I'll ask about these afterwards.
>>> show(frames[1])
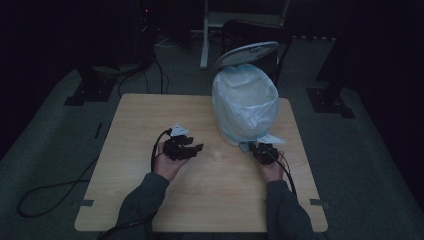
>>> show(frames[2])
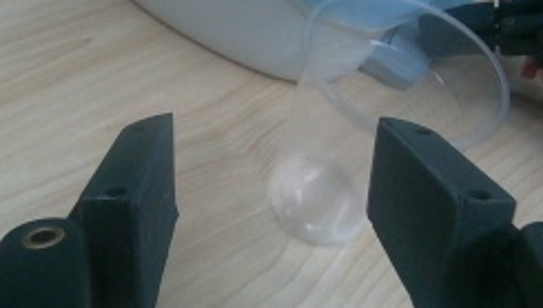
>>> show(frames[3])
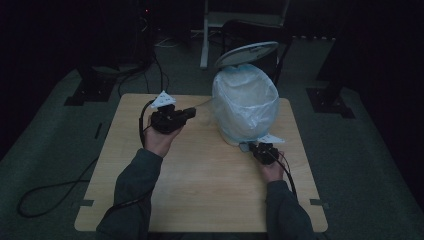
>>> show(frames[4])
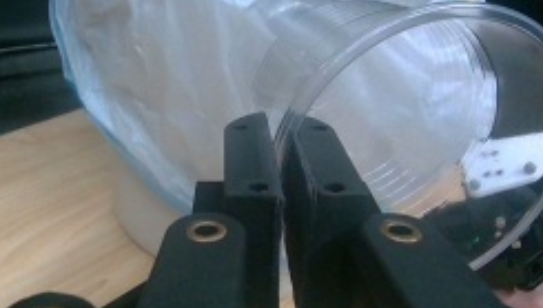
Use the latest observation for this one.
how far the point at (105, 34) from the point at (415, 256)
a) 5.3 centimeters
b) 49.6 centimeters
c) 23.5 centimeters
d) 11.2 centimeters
c
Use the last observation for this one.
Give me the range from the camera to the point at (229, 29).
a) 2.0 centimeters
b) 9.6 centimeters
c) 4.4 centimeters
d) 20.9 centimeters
d
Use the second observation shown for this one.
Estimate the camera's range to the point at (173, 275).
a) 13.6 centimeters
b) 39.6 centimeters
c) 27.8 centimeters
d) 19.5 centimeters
d
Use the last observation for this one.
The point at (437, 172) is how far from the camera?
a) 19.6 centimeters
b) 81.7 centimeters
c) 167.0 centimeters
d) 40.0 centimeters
a
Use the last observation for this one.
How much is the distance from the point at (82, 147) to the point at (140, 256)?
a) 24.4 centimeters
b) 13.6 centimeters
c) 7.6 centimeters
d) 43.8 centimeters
b
